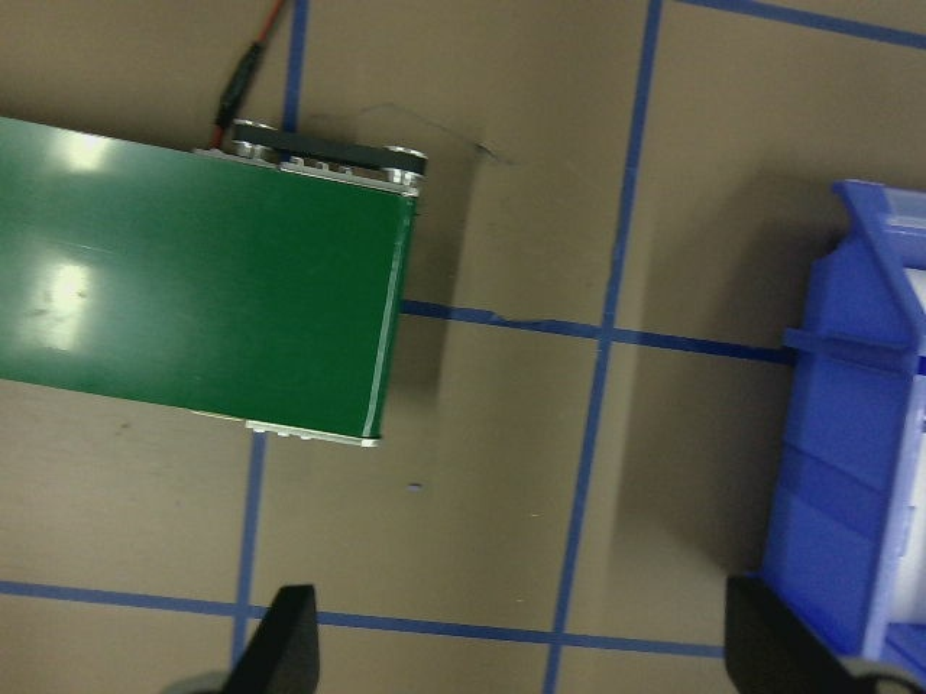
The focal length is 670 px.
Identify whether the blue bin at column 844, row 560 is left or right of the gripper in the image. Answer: Should be right.
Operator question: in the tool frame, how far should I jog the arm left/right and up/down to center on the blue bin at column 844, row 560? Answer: Shift 0.225 metres right and 0.100 metres down.
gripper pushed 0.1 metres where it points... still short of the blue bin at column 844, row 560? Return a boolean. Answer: true
